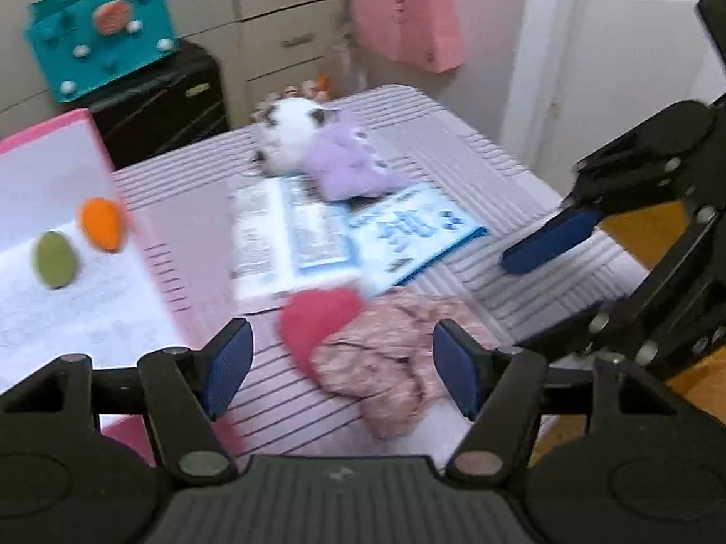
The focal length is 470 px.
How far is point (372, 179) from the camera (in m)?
0.407
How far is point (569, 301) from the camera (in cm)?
34.4
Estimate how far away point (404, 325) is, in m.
0.276
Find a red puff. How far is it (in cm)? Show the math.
Pixel: (316, 321)
Edge pixels: (290, 356), (337, 287)
Span in the image = sqrt((337 - 290)^2 + (356 - 287)^2) = 83 px
Actual span: about 5.7 cm
Distance from the camera = focal length * actual span / span in the image = 470 * 5.7 / 83 = 32.3 cm
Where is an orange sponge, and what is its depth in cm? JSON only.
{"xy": [103, 224], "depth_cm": 36.8}
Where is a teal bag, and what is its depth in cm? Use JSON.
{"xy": [99, 20], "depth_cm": 76.8}
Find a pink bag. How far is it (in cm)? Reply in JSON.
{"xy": [403, 11], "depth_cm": 101.4}
